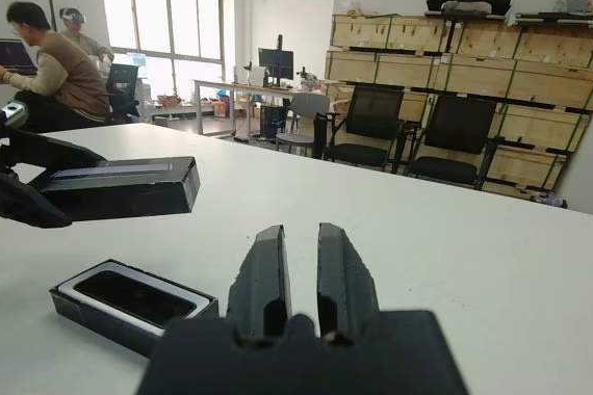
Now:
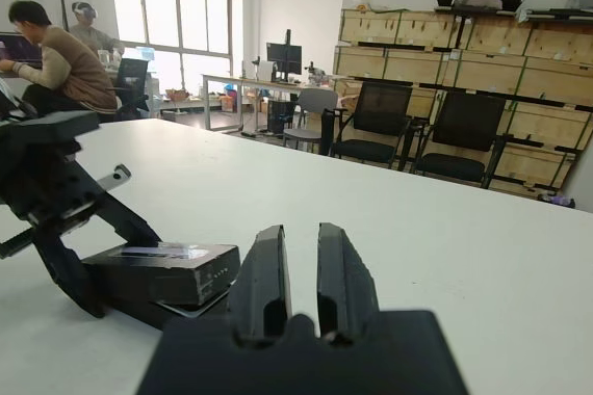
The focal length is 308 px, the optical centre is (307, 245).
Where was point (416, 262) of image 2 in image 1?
[414, 267]
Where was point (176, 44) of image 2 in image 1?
[167, 50]
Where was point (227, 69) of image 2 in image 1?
[219, 74]
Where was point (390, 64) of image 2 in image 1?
[381, 69]
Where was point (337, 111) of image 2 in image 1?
[329, 116]
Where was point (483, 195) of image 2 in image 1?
[476, 197]
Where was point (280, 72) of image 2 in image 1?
[272, 77]
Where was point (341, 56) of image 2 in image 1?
[333, 61]
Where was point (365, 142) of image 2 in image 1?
[358, 146]
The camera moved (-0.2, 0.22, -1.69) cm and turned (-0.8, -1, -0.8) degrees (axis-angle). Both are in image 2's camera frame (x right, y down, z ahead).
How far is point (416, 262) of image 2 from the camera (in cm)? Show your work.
Same point in image 1: (414, 267)
Lens distortion: small
With the camera's turn undone = (414, 267) rotated by (0.8, 1, 0.8) degrees = (420, 264)
Shift in x = 420 - 416 = 4 px, too small to triangulate
Depth by eye: about 34.0 cm
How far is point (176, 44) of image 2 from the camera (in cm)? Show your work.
Same point in image 1: (167, 50)
Lens distortion: small
With the camera's turn undone = (167, 50) rotated by (0.8, 1, 0.8) degrees = (175, 44)
Shift in x = 175 - 176 = -1 px, too small to triangulate
Depth by eye: about 394.4 cm
